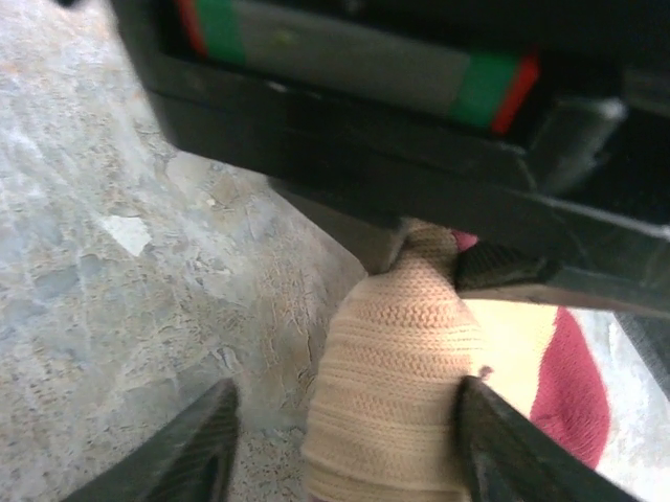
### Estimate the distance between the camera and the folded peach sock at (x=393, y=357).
8.7 centimeters

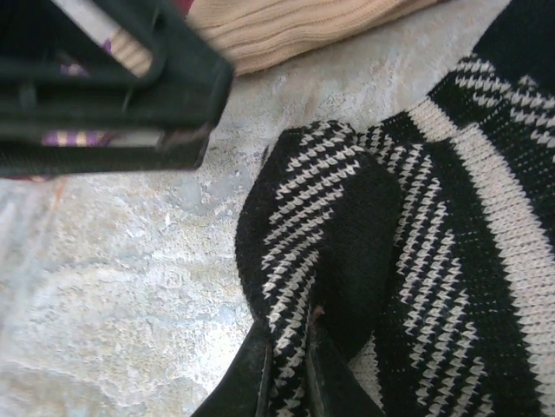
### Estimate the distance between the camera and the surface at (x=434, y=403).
8.1 centimeters

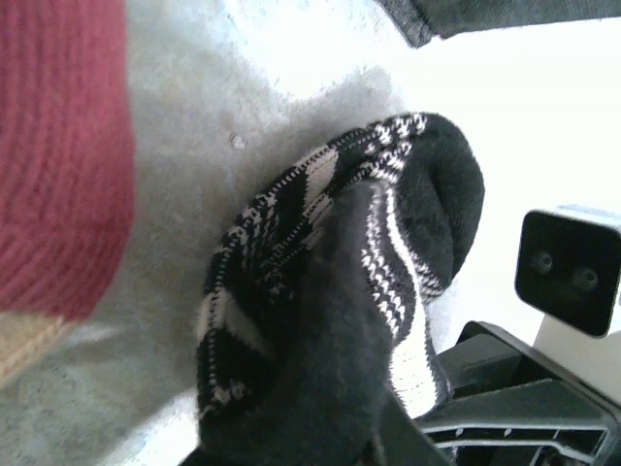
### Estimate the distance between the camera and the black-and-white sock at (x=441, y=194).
11.9 centimeters

